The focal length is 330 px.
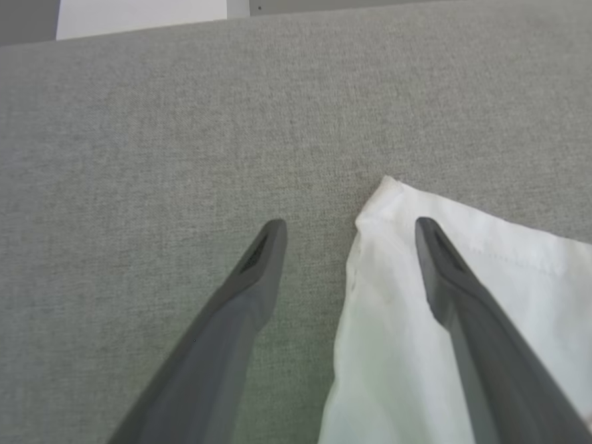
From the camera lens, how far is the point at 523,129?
140 mm

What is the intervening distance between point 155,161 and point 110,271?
50 millimetres

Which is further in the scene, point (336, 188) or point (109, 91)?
point (109, 91)

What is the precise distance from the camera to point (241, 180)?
5.74 inches

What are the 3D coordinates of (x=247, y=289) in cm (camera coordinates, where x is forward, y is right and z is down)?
(8.2, -1.2, 1.6)

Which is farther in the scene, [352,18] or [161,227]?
[352,18]

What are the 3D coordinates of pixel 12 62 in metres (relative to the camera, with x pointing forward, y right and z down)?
(0.178, -0.149, -0.084)

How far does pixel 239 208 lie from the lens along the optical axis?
143 millimetres

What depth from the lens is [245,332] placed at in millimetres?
77

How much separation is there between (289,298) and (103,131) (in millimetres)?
116

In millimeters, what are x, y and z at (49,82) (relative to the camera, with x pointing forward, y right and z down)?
(171, -123, -70)

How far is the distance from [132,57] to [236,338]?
0.534ft

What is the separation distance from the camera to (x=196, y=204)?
145mm

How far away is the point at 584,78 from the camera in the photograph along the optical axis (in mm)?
145

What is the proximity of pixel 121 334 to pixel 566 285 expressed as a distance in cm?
18.0

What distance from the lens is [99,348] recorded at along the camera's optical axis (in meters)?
0.136

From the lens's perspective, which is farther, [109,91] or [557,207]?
[109,91]

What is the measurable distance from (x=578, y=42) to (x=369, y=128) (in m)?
0.134

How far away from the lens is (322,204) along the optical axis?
0.458 feet

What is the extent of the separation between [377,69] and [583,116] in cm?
10.7

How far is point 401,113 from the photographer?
14.8 centimetres
